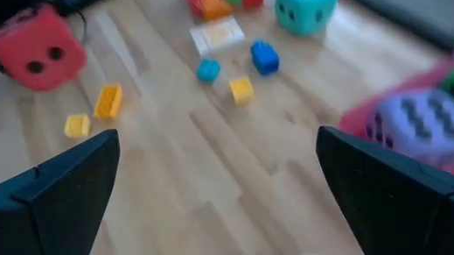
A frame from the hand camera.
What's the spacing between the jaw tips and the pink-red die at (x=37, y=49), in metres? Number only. 0.295
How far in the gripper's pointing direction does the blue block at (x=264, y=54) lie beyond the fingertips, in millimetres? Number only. 375
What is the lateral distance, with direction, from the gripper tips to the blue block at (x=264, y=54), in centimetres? 10.0 to the right
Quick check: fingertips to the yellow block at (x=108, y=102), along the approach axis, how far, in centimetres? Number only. 35.4
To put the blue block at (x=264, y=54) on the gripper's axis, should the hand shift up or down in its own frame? down
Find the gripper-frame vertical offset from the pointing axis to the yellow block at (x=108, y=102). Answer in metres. 0.126 down
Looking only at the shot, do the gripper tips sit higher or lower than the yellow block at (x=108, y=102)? lower
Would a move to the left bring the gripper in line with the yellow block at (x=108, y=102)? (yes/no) yes
